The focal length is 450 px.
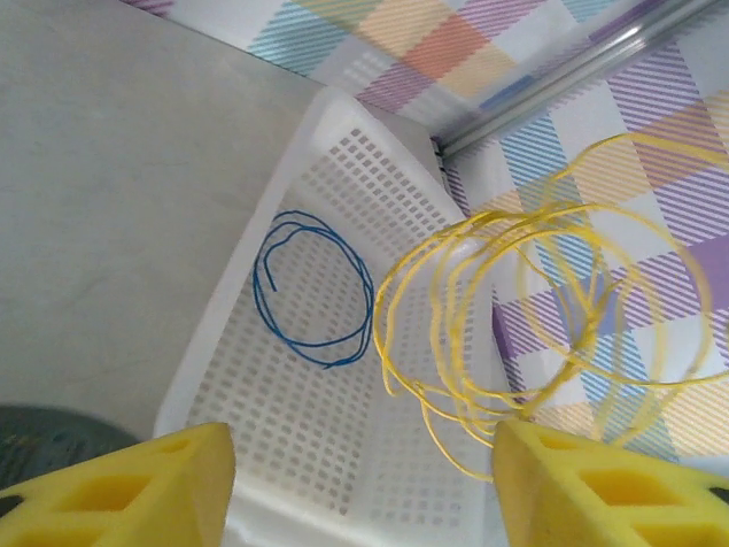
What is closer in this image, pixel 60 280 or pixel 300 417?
pixel 60 280

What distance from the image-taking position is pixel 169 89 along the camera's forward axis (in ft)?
1.289

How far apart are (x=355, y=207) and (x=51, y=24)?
0.961 ft

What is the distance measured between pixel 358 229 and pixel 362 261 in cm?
3.9

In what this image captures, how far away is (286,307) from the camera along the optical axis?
40.2 centimetres

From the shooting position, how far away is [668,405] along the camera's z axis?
60.6 centimetres

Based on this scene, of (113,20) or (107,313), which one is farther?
(113,20)

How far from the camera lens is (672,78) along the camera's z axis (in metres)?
0.607

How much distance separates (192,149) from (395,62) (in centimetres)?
30.4

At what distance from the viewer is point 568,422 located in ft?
2.257

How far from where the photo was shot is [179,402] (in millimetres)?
209

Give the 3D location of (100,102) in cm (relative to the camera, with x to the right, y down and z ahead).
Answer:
(-20.3, -13.1, 34.1)

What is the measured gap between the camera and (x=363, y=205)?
476 millimetres

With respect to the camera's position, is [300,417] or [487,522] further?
[487,522]

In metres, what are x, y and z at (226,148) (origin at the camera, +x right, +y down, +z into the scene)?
(-0.129, -0.117, 0.420)

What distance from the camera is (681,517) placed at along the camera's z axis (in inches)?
2.30

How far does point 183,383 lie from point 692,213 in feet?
2.147
